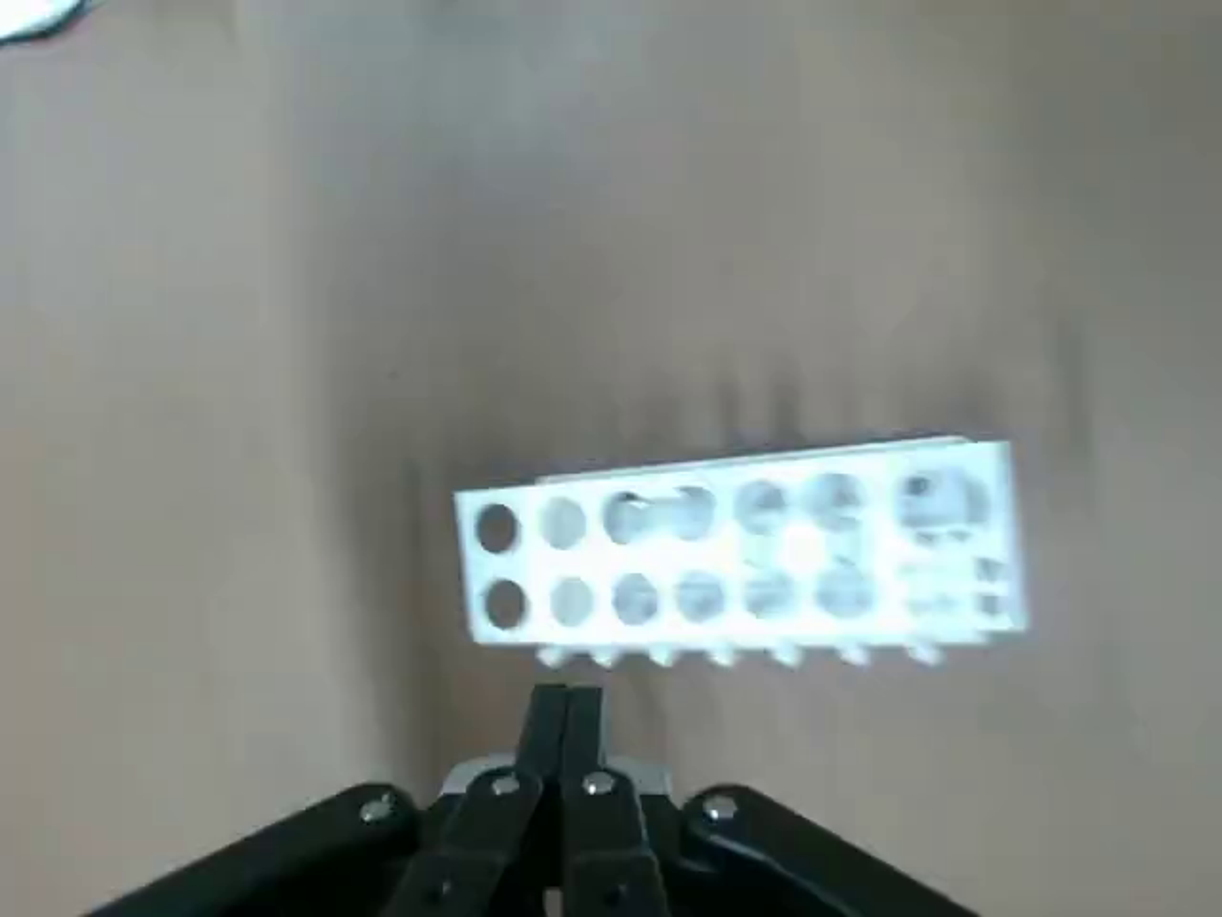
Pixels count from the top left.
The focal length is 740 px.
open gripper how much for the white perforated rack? 76 mm
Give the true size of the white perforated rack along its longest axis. 222 mm
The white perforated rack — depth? 277 mm
